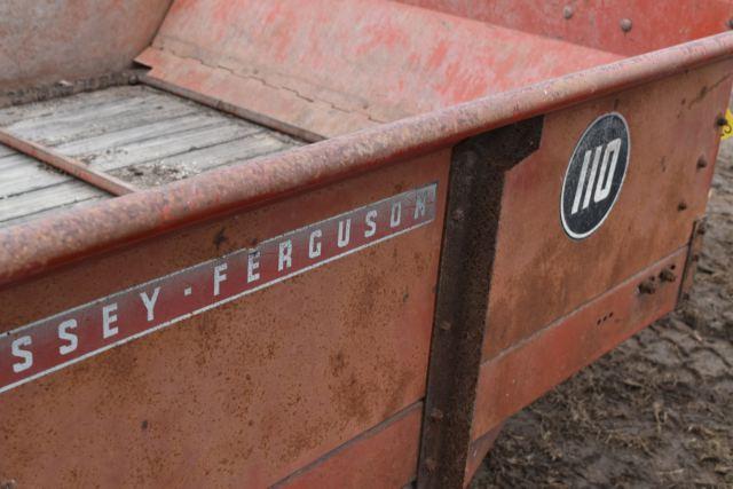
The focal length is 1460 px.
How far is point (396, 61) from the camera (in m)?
2.226
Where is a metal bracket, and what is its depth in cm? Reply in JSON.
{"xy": [692, 259], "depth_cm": 188.5}
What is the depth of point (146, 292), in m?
1.203
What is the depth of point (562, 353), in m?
1.679
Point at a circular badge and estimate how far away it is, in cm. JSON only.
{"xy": [594, 175], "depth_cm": 160.1}
